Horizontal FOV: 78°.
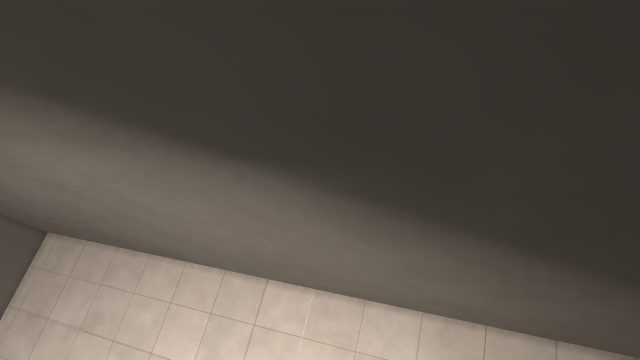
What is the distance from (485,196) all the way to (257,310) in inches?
78.17

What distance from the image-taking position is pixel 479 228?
87.6cm

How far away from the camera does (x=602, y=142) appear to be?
0.511 meters

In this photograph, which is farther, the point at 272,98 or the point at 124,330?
the point at 124,330

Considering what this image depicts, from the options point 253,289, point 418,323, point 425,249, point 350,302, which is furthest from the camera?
point 253,289

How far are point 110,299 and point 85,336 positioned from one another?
10.78 inches

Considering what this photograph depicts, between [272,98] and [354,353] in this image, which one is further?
[354,353]

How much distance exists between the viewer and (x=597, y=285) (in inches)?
40.48

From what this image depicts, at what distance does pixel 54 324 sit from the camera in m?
2.803

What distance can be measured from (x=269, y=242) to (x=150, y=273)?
5.384 feet

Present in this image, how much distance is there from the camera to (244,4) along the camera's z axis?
448 millimetres

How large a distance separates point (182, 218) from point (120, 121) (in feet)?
2.475

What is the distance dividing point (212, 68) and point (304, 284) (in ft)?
6.245

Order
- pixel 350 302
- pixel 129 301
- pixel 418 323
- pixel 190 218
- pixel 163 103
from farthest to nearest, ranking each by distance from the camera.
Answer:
1. pixel 129 301
2. pixel 350 302
3. pixel 418 323
4. pixel 190 218
5. pixel 163 103

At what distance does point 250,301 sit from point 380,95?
2.178m

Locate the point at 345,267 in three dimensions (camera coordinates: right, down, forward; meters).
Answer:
(0.104, 0.356, 1.600)

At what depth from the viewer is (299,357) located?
7.310 feet

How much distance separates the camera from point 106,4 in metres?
0.507

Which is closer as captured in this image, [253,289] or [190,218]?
[190,218]

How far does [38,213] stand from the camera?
7.812 feet

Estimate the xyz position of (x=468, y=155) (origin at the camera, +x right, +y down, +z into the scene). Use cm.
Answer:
(23.3, -3.8, 61.8)

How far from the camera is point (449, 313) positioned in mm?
1979

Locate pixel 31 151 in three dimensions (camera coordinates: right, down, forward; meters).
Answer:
(-0.883, -0.087, 1.205)
